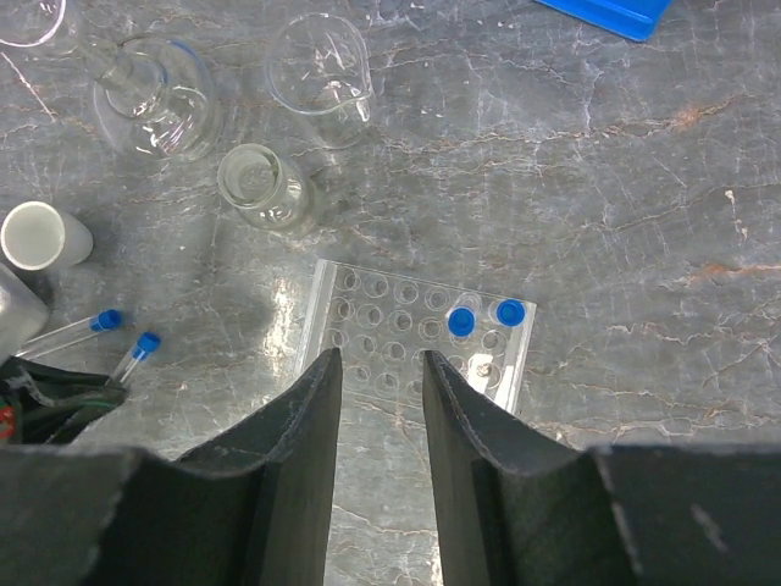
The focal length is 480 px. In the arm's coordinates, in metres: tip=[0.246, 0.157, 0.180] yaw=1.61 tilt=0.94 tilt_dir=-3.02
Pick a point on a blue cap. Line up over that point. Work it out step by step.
Blue cap: pixel (461, 318)
Spot straight below the gripper: (414, 342)
Error right in the image ≈ 0.028 m
Error up in the image ≈ 0.015 m
Image right, in the arm's axes = (cos(yaw), sin(yaw)) = (cos(1.61), sin(1.61)) = (-0.039, 0.999)
Image up, in the arm's axes = (-sin(yaw), cos(yaw)) = (-0.999, -0.039)
Move = error right × image right + error up × image up = 0.028 × (-0.039, 0.999) + 0.015 × (-0.999, -0.039) = (-0.016, 0.027) m
Goal = tip + move = (0.246, 0.157) + (-0.016, 0.027) = (0.230, 0.184) m
Length of the move = √((-0.016)² + 0.027²) = 0.031 m
Lined up already (within 0.02 m)? 0.031 ≥ 0.02, so no
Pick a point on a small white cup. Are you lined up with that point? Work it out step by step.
Small white cup: pixel (42, 237)
Spot straight below the gripper: (414, 342)
Error right in the image ≈ -0.248 m
Error up in the image ≈ 0.073 m
Image right, in the arm's axes = (cos(yaw), sin(yaw)) = (cos(1.61), sin(1.61)) = (-0.039, 0.999)
Image up, in the arm's axes = (-sin(yaw), cos(yaw)) = (-0.999, -0.039)
Move = error right × image right + error up × image up = -0.248 × (-0.039, 0.999) + 0.073 × (-0.999, -0.039) = (-0.063, -0.251) m
Goal = tip + move = (0.246, 0.157) + (-0.063, -0.251) = (0.183, -0.094) m
Length of the move = √((-0.063)² + (-0.251)²) = 0.259 m
Lined up (within 0.02 m)? 0.259 ≥ 0.02, so no
